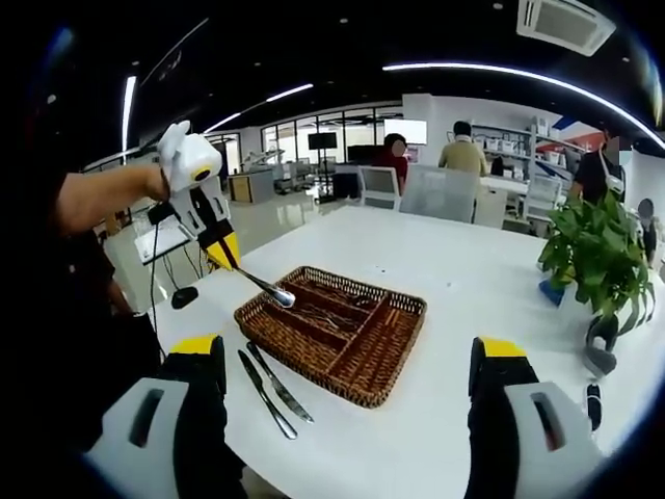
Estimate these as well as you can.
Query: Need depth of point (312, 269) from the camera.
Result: Somewhere near 23.3 in.
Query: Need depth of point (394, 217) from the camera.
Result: Somewhere near 43.2 in.
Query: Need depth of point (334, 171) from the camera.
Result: Somewhere near 214.0 in.
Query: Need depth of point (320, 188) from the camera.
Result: Somewhere near 213.4 in.
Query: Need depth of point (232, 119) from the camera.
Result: Somewhere near 205.7 in.
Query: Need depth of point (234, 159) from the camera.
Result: Somewhere near 231.9 in.
